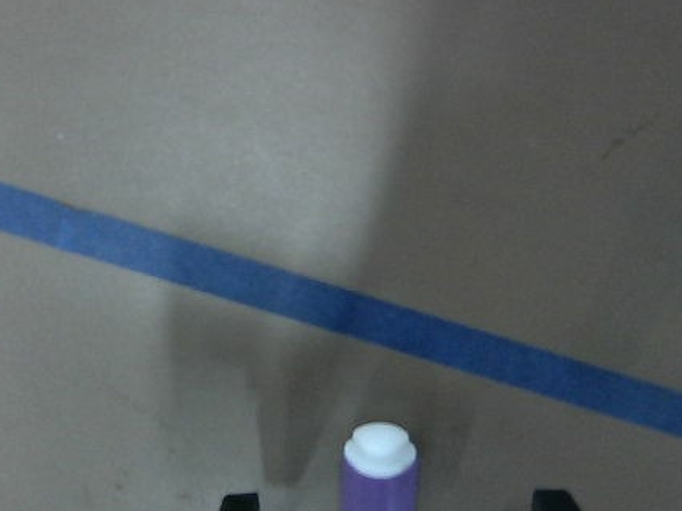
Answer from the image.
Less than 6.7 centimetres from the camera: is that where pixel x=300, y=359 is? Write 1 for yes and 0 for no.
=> 0
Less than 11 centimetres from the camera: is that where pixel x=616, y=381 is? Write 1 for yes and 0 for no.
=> 0
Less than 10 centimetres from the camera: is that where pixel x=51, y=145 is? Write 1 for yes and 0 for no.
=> 0
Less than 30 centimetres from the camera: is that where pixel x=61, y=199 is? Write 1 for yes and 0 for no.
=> 1
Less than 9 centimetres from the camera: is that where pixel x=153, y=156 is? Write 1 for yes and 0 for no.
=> 0
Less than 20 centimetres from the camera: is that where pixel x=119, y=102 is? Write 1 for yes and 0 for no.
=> 1
